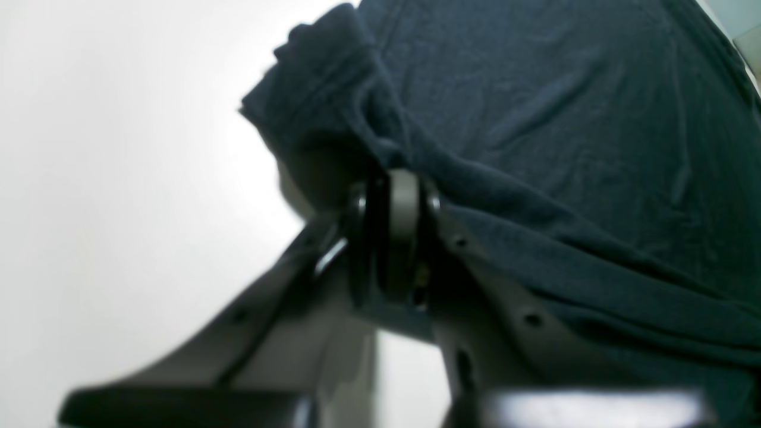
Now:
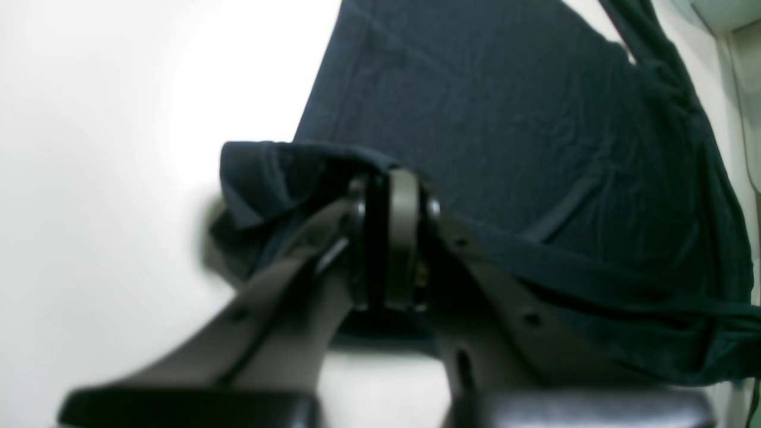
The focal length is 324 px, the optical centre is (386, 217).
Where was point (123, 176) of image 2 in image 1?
out of view
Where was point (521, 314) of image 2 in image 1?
on the gripper
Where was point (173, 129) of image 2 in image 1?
out of view
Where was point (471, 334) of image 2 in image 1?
on the gripper
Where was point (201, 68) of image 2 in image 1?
out of view
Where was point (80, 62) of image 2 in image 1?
out of view
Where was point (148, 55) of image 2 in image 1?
out of view
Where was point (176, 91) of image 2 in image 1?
out of view
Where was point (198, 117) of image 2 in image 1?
out of view
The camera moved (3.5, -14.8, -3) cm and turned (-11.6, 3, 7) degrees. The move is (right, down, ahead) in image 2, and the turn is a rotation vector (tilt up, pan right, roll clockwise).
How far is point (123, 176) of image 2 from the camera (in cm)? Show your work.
Match in image 1: out of view, so can't triangulate
Depth by eye ≈ 14.5 cm
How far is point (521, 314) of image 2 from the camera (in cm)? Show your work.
Match in image 1: it moves with the camera, so can't triangulate
Depth by eye ≈ 6.3 cm
